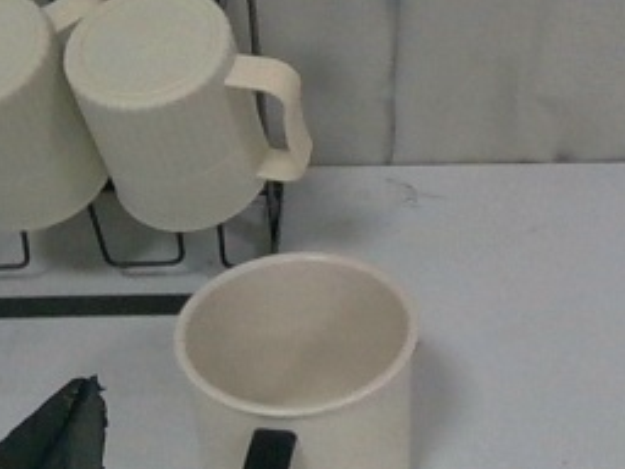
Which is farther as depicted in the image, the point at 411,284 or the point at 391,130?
the point at 391,130

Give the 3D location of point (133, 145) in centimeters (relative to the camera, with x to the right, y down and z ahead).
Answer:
(-7.8, -4.0, 43.3)

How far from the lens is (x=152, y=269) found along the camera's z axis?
547 millimetres

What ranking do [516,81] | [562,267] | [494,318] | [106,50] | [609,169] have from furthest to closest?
[609,169], [516,81], [562,267], [494,318], [106,50]

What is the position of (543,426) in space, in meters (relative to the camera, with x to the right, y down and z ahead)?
(0.107, 0.088, 0.448)

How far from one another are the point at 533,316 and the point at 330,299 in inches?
5.48

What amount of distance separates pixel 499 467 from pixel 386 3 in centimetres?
26.9

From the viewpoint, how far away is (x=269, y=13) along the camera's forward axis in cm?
55.7

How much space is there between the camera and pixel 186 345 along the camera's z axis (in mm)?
372

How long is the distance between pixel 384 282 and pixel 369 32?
8.55 inches

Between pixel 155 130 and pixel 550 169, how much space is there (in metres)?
0.304

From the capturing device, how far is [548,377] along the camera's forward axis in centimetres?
47.3

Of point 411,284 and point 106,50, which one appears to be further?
point 411,284

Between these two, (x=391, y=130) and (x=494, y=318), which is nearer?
(x=494, y=318)

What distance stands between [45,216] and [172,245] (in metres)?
0.092

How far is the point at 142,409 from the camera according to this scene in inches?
18.55

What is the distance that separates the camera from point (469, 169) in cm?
63.4

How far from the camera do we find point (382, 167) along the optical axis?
2.102ft

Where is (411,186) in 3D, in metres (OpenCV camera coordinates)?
(0.064, -0.031, 0.620)

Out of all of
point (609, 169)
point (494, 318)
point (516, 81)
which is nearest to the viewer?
point (494, 318)

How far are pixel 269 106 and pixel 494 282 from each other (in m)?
0.165

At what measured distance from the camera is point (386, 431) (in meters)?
0.370

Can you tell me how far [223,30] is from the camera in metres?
0.426
